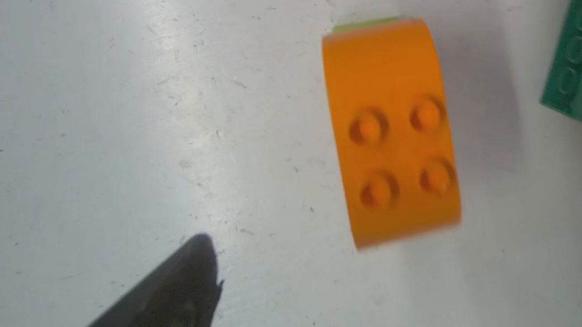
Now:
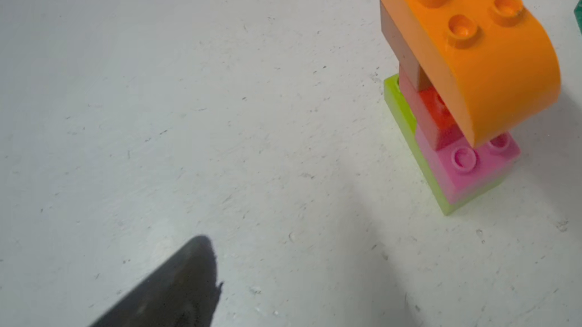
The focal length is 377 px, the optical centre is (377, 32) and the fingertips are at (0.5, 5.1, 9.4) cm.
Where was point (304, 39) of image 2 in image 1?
out of view
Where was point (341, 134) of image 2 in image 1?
[280, 53]
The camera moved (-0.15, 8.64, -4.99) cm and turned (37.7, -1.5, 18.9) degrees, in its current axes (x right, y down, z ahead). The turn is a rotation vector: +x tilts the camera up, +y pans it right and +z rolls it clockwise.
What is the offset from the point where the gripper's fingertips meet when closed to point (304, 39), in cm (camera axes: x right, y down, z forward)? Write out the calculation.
Same point in image 1: out of view, so can't triangulate
Depth by eye: about 22.1 cm
Right of the camera = (x - centre x) * depth / focal length = (304 - 377) * 22.1 / 377 = -4.3 cm
Down from the camera = (y - centre y) * depth / focal length = (39 - 32) * 22.1 / 377 = 0.4 cm
Offset = (right, down, depth) - fingertips = (-4.3, 0.4, 22.1) - (0.5, 5.1, 9.4) = (-4.8, -4.7, 12.7) cm
Between the fingers? no
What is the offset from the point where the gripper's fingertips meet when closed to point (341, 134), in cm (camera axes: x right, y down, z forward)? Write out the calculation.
Same point in image 1: (280, 53)
Lens distortion: small
Corrected for the turn = (280, 53) rotated by (-37.7, 1.5, -18.9) degrees = (326, 398)
Shift in y = 398 - 134 = 264 px
Pixels from centre = 398 - 32 = 366 px
Depth = (focal length * move down - pixels from centre * move ahead) / shift = (377 * 8.64 - 366 * (-4.99)) / 264 = (3257.28 - (-1826.34)) / 264 = 5083.62 / 264 = 19.3 cm
Right of the camera: about -1.9 cm
Down from the camera: about 4.9 cm
Offset = (right, down, depth) - fingertips = (-1.9, 4.9, 19.3) - (0.5, 5.1, 9.4) = (-2.4, -0.2, 9.9) cm
Between the fingers? no
